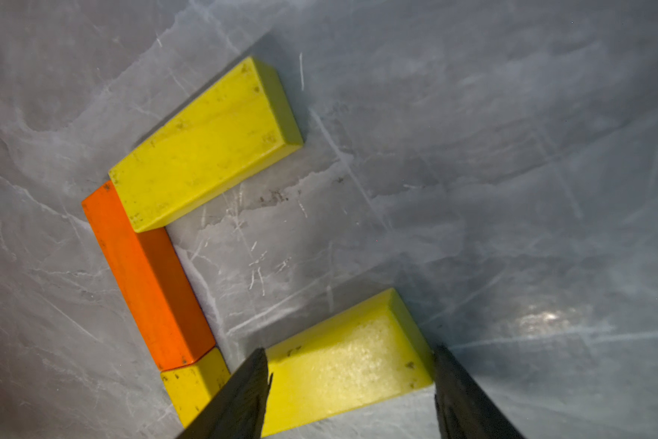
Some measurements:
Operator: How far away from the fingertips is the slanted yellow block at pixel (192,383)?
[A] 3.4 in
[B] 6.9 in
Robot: A
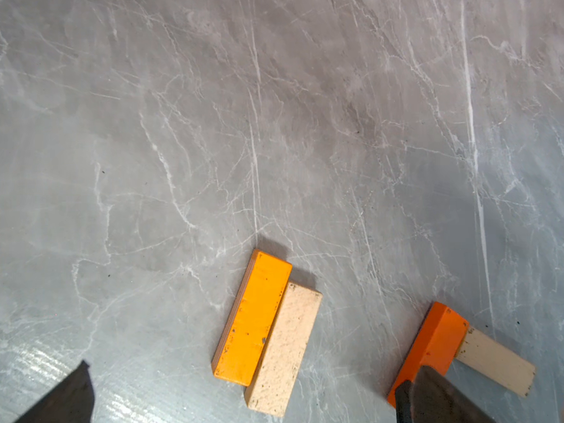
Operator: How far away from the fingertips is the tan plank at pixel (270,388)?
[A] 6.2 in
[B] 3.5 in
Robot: A
